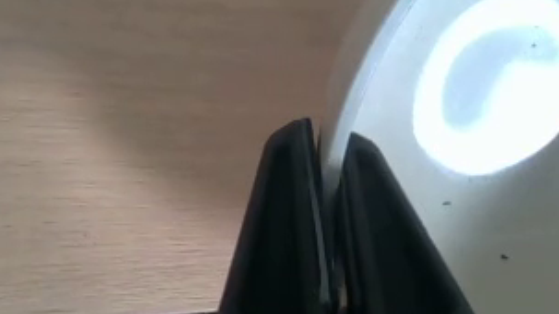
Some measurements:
How far does the point at 235,100 sit from the point at 24,311? (Unit: mm) Digits only.
84

From where this photo was taken, how far away is the point at 493,13? (Unit: mm) Digits only.
152

what depth is the point at 487,290 at
(Unit: mm) Digits only.
162

For the log: distance between the point at 508,2 and the point at 463,169? (Unit: mm) Digits only.
45

Report the depth difference of the point at 235,100 with respect to the point at 24,311. (Unit: mm) Digits only.
33

What's the camera depth reading for the point at 463,169? (Unit: mm) Digits only.
167

the depth at the point at 24,63? (Unit: mm) Digits only.
157

